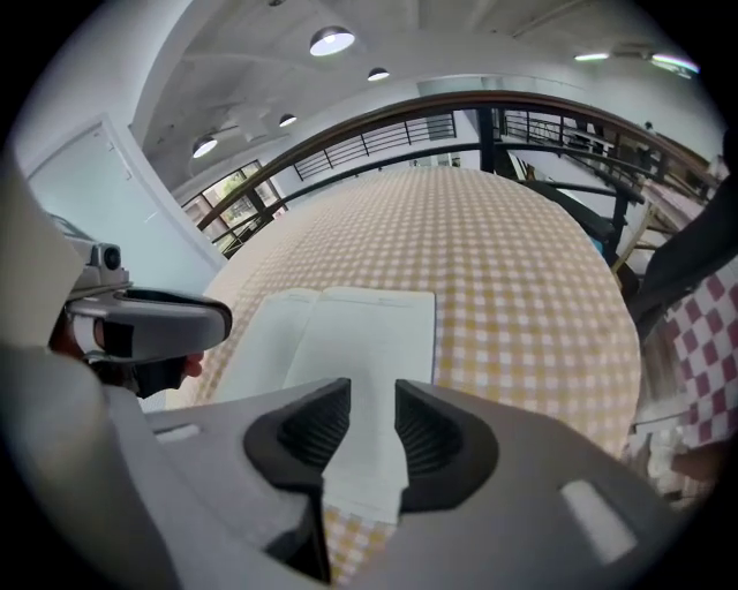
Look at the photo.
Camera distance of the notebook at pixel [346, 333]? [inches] 7.4
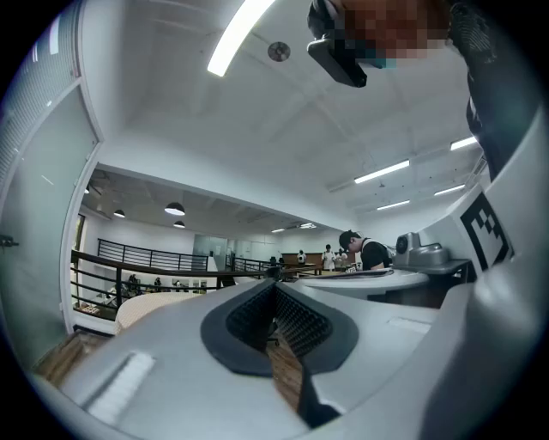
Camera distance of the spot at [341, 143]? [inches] 112.3
